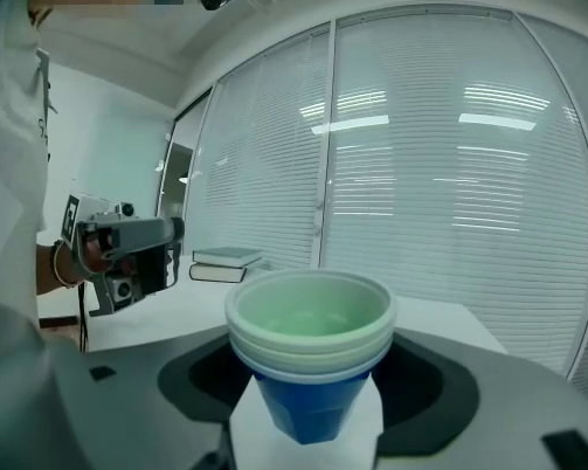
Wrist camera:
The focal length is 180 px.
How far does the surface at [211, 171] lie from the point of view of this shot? ~109.8 centimeters
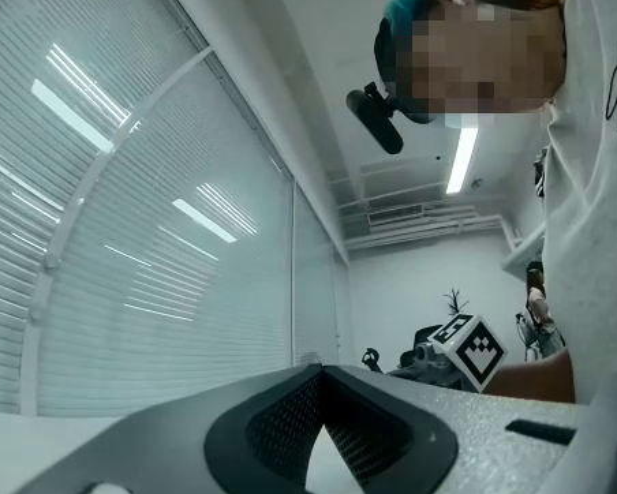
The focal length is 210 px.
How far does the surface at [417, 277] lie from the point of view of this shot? ~331.1 centimeters
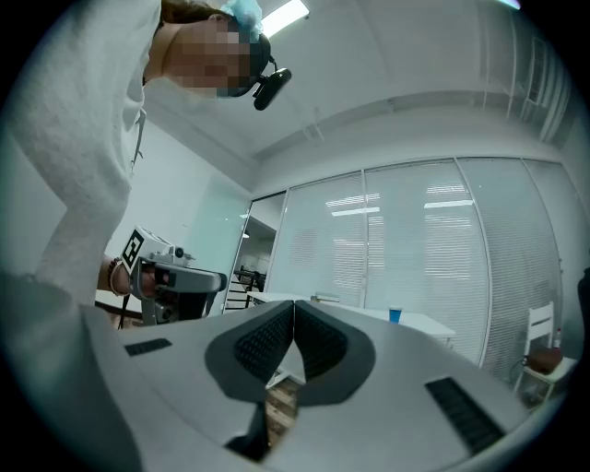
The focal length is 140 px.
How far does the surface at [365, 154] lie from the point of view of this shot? ~156.8 centimeters
